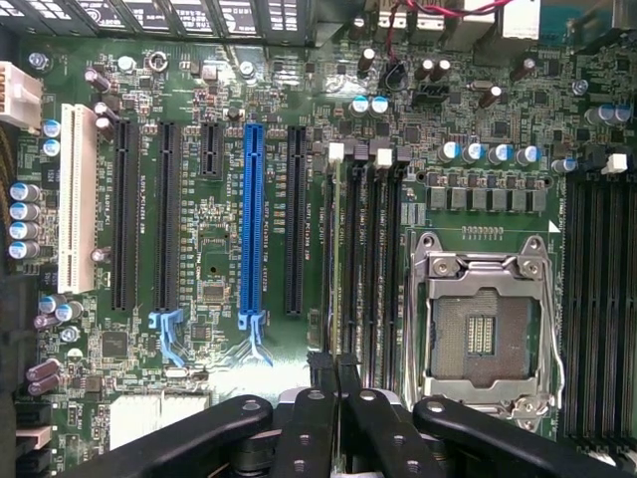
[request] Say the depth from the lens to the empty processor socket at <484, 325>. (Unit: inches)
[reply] About 7.8 in
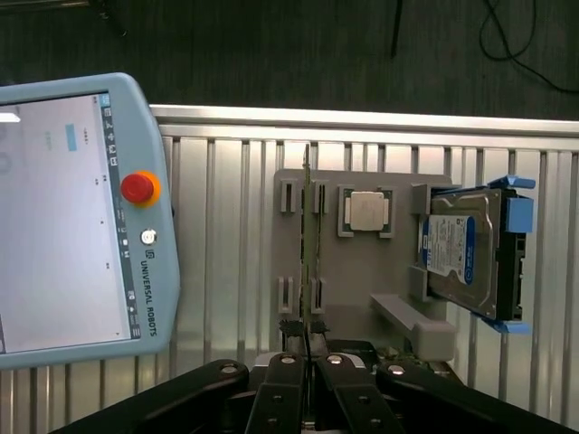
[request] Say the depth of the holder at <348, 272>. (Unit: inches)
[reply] About 16.2 in
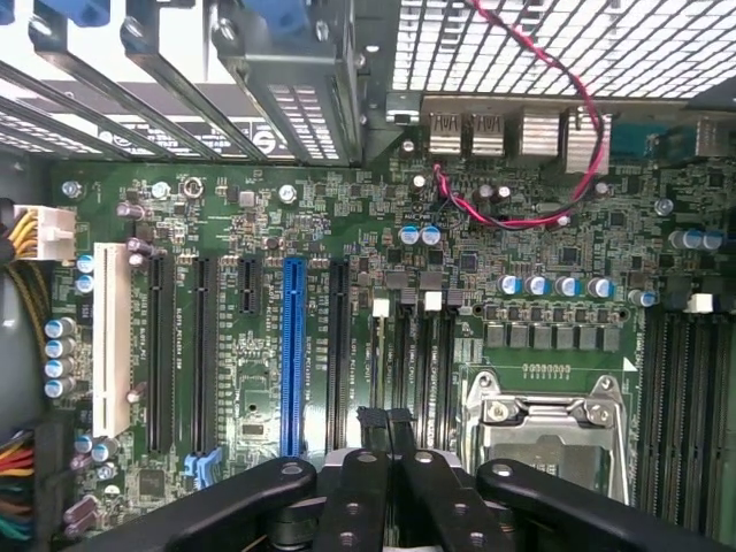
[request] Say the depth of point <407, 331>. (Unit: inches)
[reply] About 8.2 in
